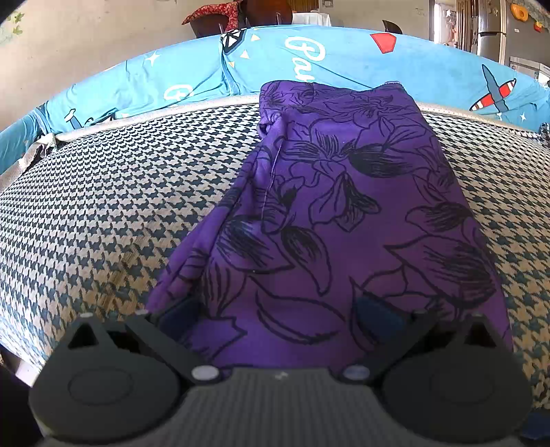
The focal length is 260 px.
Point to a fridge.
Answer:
[491,31]

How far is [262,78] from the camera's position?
46.1 centimetres

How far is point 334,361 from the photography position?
0.406ft

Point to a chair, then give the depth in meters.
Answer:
[206,25], 1.268 meters

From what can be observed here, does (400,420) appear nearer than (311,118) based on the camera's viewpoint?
Yes

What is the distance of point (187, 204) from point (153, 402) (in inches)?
8.68

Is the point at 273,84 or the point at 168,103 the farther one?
the point at 168,103

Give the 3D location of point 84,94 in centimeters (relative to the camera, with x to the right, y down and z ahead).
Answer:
(-56.7, -41.2, 49.0)

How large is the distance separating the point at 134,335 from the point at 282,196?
16.3cm

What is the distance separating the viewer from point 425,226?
0.541ft

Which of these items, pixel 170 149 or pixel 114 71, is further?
pixel 114 71

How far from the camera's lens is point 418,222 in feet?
0.552

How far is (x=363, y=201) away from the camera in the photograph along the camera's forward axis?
0.196 meters

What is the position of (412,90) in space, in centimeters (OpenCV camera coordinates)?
(28.2, -31.1, 42.8)

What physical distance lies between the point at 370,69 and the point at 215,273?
50.8cm

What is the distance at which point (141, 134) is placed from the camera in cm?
42.3

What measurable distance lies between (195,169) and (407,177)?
9.46 inches

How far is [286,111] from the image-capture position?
27.5cm

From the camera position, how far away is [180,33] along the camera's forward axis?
1.312 m
